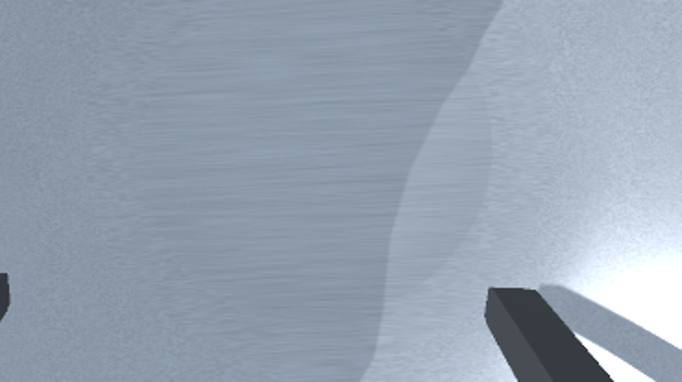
Would you need to slide right to line up with the bowl near (309, 135)? Return a boolean.
=> True
how far sideways is point (649, 198) from the tool tip
Measure in cm. Tell me briefly.
=> Close to 7.9 cm right.
I need the approach-axis distance from the fingertips to the bowl near (309, 135). Measure in cm. Tell me briefly.
=> Looks like 5.3 cm.
Tell me how far into the scene point (649, 198) sits, measured from the camera. Measure in cm. Tell me briefly.
=> It's about 13.9 cm away.
